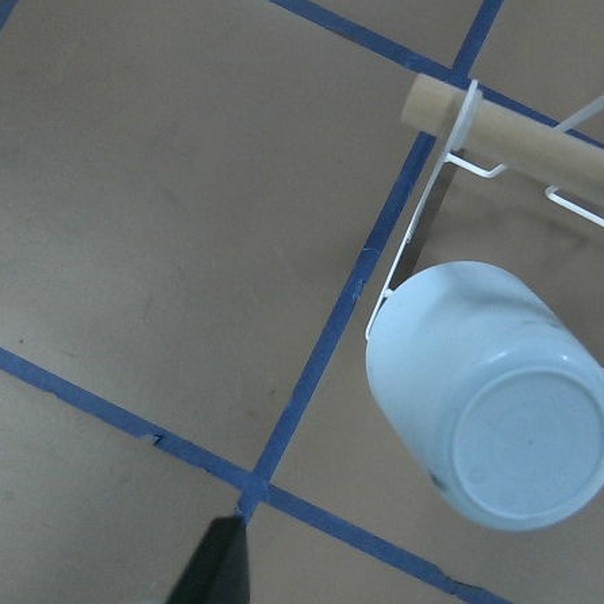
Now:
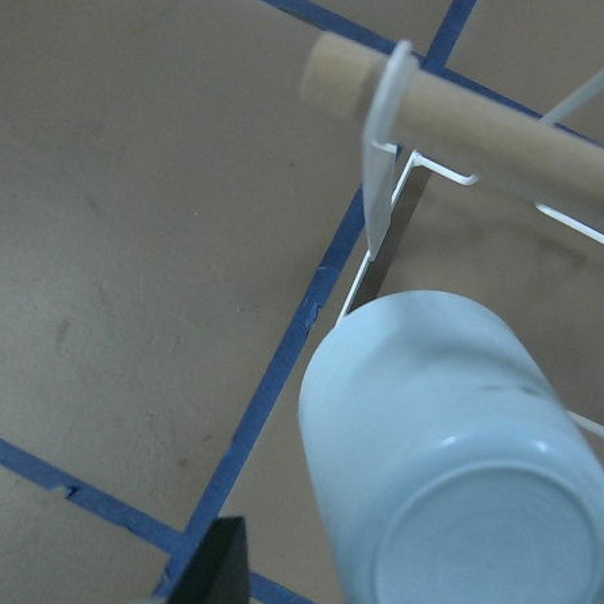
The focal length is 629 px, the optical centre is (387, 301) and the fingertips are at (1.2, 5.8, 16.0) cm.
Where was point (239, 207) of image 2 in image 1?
[295, 198]
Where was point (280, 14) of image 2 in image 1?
[327, 33]
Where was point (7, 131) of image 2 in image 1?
[95, 134]
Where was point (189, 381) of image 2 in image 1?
[256, 345]
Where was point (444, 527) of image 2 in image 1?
[499, 414]
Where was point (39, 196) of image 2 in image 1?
[125, 190]
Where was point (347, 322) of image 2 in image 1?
[406, 286]
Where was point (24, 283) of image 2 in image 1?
[113, 264]
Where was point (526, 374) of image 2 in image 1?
[550, 317]
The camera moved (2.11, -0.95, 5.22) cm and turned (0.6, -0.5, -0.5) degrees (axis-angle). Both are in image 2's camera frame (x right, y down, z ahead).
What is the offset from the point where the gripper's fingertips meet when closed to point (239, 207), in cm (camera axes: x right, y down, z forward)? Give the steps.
Match in image 1: (295, 198)
Lens distortion: small
With the camera's turn undone = (295, 198) rotated by (-0.6, 0.5, 0.5) degrees = (302, 204)
Parallax in x = 302 - 239 = 63 px
Pixels from centre = 302 - 387 = -85 px
Depth = (focal length * move right - pixels from centre * move ahead) / parallax = (629 * 2.11 - (-85) * 5.22) / 63 = (1327.19 - (-443.7)) / 63 = 1770.89 / 63 = 28.1 cm
Right of the camera = (x - centre x) * depth / focal length = (239 - 387) * 28.1 / 629 = -6.6 cm
Down from the camera = (y - centre y) * depth / focal length = (207 - 301) * 28.1 / 629 = -4.2 cm
From the fingertips = (right, down, depth) - fingertips = (-6.6, -4.2, 28.1) - (1.2, 5.8, 16.0) = (-7.8, -10.0, 12.1) cm
Between the fingers? no
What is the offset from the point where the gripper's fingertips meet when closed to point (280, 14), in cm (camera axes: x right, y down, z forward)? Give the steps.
Match in image 1: (327, 33)
Lens distortion: small
With the camera's turn undone = (327, 33) rotated by (-0.6, 0.5, 0.5) degrees = (335, 40)
Parallax in x = 335 - 280 = 55 px
Pixels from centre = 335 - 387 = -52 px
Depth = (focal length * move right - pixels from centre * move ahead) / parallax = (629 * 2.11 - (-52) * 5.22) / 55 = (1327.19 - (-271.44)) / 55 = 1598.63 / 55 = 29.1 cm
Right of the camera = (x - centre x) * depth / focal length = (280 - 387) * 29.1 / 629 = -5.0 cm
Down from the camera = (y - centre y) * depth / focal length = (14 - 301) * 29.1 / 629 = -13.3 cm
From the fingertips = (right, down, depth) - fingertips = (-5.0, -13.3, 29.1) - (1.2, 5.8, 16.0) = (-6.2, -19.1, 13.1) cm
Between the fingers? no
